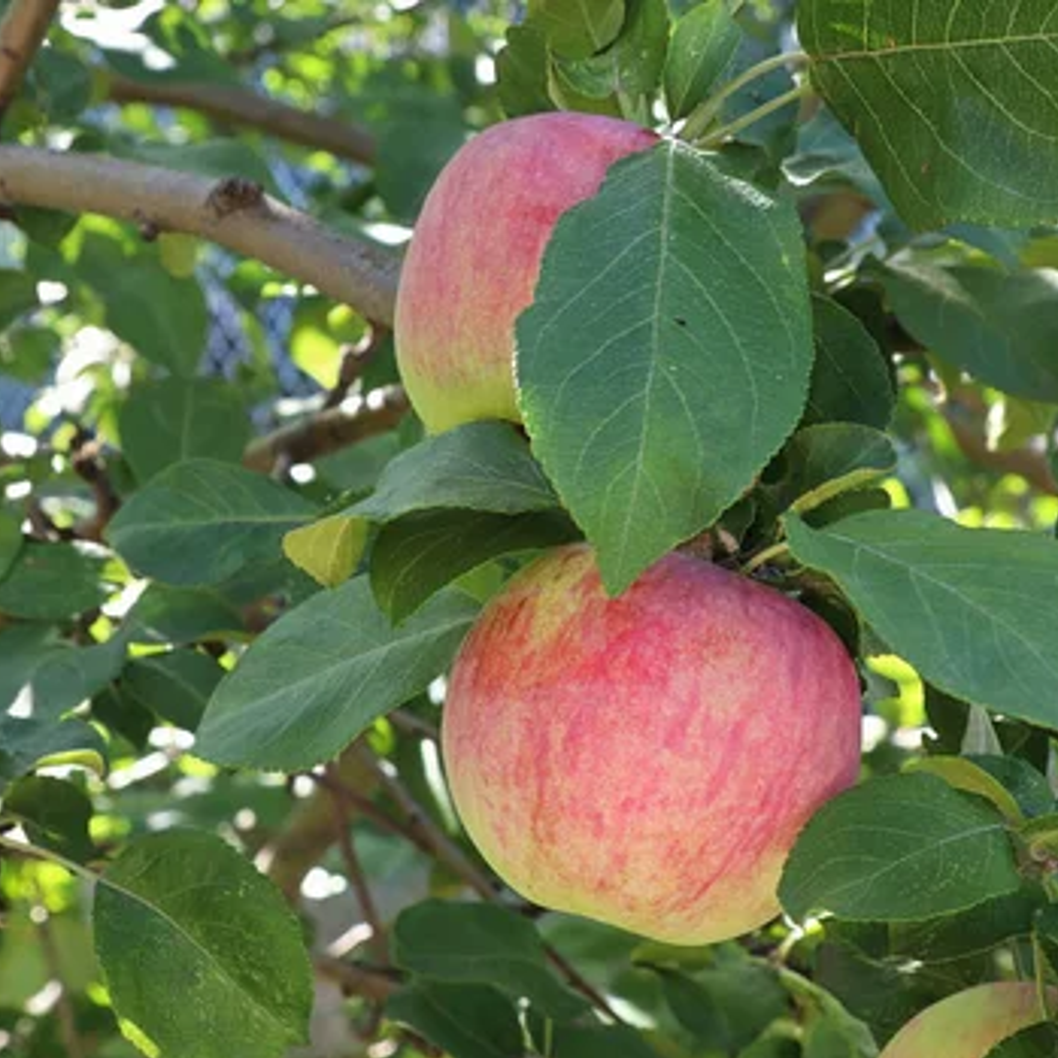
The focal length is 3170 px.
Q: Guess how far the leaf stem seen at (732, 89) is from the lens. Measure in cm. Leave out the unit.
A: 61.0
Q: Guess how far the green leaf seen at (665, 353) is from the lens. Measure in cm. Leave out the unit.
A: 55.6
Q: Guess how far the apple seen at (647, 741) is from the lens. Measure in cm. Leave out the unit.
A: 57.6
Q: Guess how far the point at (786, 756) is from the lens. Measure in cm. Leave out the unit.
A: 58.5
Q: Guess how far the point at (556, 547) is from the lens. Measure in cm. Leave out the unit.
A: 60.9
